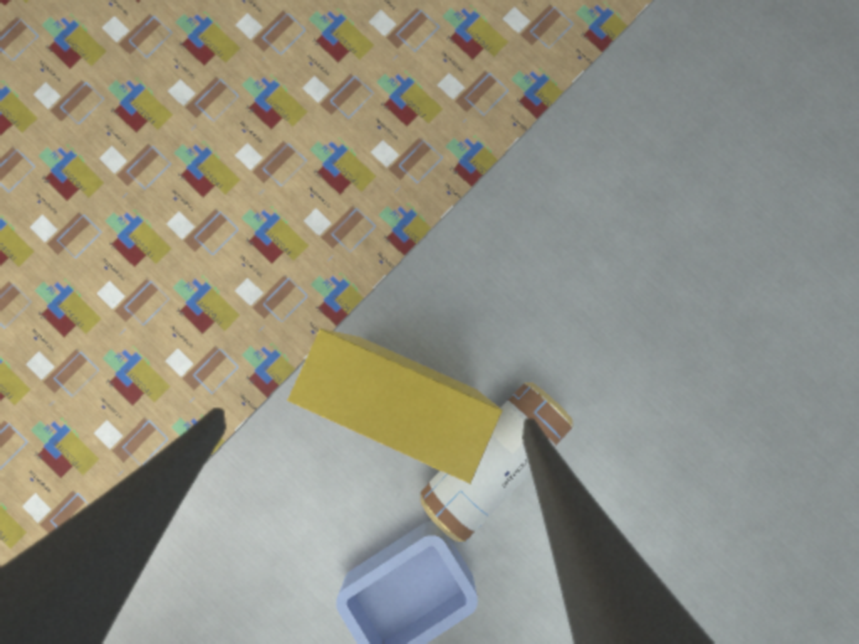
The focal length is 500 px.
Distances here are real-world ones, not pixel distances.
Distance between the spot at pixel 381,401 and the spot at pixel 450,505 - 5.8 in
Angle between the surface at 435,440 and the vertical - 90°
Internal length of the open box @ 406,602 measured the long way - 3.3 in
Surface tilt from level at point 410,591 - 0°
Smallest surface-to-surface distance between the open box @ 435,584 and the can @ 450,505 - 0.3 in
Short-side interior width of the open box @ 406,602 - 2.1 in
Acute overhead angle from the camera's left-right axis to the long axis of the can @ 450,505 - 46°
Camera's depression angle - 87°
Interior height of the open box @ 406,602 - 1.0 in
